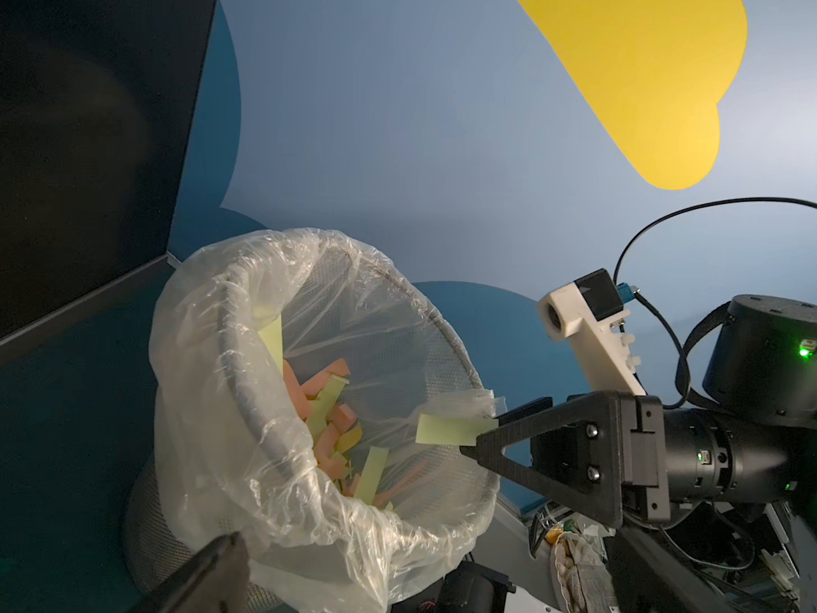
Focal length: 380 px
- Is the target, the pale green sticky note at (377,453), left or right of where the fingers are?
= left
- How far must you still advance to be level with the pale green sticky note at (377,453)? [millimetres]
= 222
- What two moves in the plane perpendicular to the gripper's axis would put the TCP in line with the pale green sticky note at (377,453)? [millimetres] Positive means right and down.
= (-57, 204)
